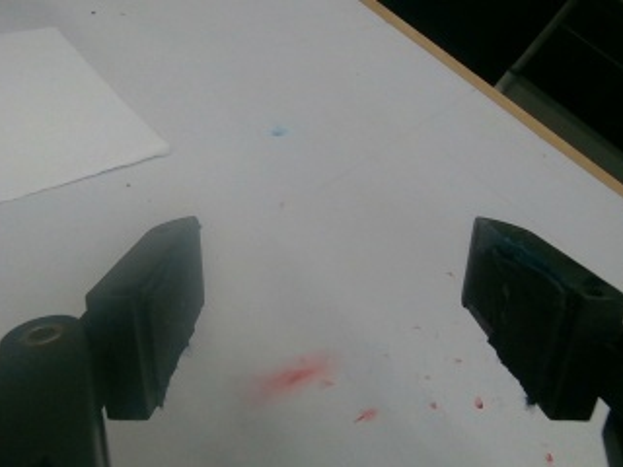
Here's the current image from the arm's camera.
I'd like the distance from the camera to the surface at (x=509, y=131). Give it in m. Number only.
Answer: 0.397
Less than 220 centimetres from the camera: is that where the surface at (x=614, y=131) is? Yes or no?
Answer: Yes.
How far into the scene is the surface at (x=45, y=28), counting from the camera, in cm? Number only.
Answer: 23.3
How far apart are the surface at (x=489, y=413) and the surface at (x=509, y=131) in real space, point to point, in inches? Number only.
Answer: 11.5
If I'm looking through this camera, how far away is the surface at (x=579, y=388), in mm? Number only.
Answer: 74
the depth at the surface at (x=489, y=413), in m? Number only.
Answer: 0.189
